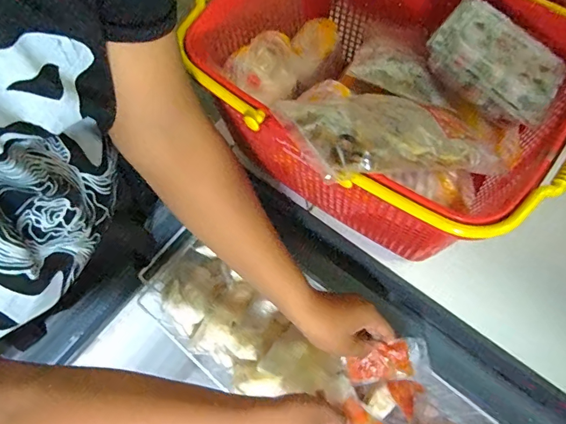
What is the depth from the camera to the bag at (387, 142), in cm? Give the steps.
Edges: (271, 107), (503, 170)
True span across the view ≈ 21.6 cm
Apparent span = √((503 − 271)² + (170 − 107)²) = 240 px
Focal length ≈ 430 px
Depth = focal length × true span / apparent span = 430 × 21.6 / 240 = 38.7 cm
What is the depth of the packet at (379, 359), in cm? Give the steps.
Edges: (345, 366), (421, 353)
True span across the view ≈ 10.1 cm
Apparent span = √((421 − 345)² + (366 − 353)²) = 77 px
Depth = focal length × true span / apparent span = 430 × 10.1 / 77 = 56.4 cm
